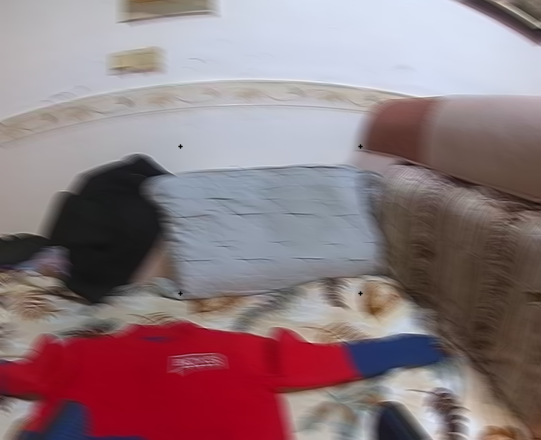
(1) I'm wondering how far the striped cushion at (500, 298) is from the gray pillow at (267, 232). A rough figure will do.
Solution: 22 in
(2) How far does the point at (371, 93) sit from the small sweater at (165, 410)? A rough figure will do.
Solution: 49 in
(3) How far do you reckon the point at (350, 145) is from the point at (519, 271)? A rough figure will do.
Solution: 34 in
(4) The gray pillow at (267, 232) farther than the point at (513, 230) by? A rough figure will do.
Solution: 14 in
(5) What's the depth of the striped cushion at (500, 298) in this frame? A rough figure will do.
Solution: 20 in
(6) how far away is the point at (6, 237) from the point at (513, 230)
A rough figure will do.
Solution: 61 in
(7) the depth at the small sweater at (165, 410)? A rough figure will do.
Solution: 17 in
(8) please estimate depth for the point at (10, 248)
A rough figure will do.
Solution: 39 in
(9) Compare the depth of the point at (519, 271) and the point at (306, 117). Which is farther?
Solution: The point at (306, 117)
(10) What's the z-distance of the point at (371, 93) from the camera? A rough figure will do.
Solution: 48 in
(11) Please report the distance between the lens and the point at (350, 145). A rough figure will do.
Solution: 50 in
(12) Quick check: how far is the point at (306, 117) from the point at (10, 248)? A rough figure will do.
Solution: 46 in
